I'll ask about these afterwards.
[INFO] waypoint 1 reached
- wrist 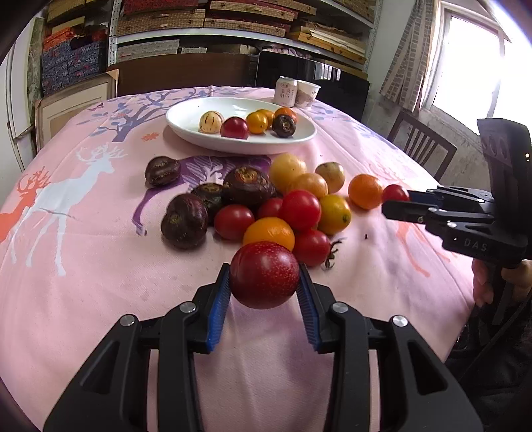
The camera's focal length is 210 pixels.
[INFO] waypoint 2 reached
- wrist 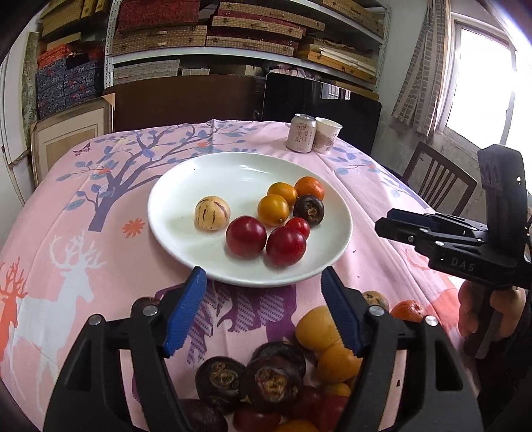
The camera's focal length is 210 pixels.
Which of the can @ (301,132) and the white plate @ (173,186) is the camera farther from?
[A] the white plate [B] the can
[B]
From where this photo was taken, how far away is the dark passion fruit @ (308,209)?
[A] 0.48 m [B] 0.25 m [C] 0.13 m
[B]
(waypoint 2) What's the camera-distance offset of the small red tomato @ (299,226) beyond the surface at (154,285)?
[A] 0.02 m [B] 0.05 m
[B]
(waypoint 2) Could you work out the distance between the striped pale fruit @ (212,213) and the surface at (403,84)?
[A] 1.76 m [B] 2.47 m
[A]
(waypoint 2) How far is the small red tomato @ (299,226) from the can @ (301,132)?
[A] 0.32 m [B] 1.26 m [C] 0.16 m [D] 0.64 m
[A]
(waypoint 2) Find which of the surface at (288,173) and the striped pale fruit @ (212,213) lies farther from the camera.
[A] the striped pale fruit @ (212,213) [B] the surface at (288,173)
[B]
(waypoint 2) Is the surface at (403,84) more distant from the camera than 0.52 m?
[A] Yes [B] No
[A]
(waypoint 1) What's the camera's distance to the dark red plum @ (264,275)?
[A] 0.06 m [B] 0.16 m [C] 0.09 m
[C]
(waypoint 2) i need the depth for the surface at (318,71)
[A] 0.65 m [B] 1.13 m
[B]
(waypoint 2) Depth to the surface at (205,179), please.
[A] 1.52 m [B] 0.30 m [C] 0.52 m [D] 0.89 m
[B]
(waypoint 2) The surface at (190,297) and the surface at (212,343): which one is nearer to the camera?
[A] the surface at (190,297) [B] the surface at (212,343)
[A]
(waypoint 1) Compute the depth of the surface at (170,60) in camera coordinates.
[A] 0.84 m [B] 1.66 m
[A]
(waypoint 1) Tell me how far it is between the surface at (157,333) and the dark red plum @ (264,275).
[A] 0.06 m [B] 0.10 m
[A]
